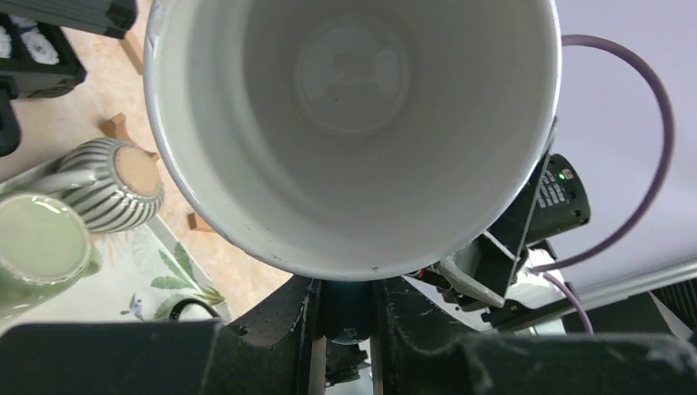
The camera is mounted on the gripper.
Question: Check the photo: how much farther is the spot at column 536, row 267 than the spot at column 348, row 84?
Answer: Around 31.8 cm.

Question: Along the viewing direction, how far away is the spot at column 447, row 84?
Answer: Around 10.9 cm.

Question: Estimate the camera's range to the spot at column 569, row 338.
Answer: Around 3.3 cm.

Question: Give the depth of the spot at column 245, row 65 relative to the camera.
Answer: Around 10.0 cm.

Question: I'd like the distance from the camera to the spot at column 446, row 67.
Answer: Around 10.8 cm.

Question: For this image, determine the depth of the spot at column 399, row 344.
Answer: Around 7.5 cm.

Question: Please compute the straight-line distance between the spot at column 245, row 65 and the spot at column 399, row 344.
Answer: Around 7.6 cm.

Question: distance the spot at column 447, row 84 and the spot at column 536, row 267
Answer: Around 39.8 cm.

